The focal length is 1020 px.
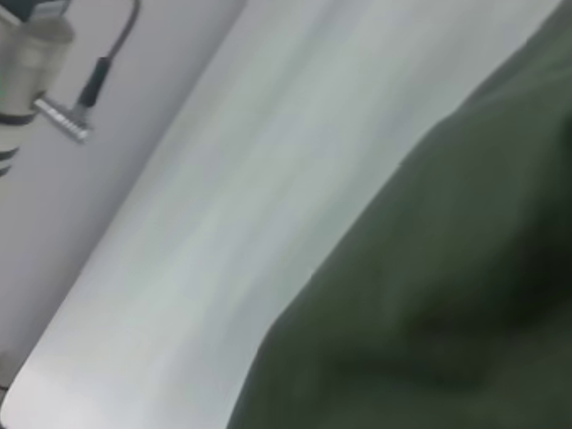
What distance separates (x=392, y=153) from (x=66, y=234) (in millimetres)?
480

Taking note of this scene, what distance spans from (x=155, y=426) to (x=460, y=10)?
0.921ft

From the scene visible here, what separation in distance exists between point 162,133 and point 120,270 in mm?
187

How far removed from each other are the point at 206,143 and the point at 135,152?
0.15 metres

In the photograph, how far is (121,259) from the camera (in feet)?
2.63

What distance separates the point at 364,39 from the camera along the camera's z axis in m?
0.63

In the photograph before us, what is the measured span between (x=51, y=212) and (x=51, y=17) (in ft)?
1.34

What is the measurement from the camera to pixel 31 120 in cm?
55.4

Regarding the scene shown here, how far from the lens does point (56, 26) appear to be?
0.53 meters

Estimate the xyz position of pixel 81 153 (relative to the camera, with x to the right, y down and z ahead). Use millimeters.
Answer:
(-181, -54, 915)

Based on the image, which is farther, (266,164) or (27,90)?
(266,164)

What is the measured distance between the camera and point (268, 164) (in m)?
0.65

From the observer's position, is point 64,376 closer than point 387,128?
No

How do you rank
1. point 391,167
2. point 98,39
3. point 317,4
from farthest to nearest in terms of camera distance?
point 98,39 > point 317,4 > point 391,167

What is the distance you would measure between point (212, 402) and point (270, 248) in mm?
98

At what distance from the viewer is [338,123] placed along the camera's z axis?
0.59 m

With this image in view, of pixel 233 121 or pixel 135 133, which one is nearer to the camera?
pixel 233 121

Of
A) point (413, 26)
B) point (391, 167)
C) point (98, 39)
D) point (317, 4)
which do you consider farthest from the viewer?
point (98, 39)

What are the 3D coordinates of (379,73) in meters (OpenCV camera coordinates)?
(0.053, -0.081, 0.583)

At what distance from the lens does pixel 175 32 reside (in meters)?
0.93

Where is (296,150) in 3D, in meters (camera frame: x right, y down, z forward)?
(0.007, -0.039, 0.625)

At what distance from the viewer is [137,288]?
731mm

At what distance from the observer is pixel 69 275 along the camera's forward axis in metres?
0.92
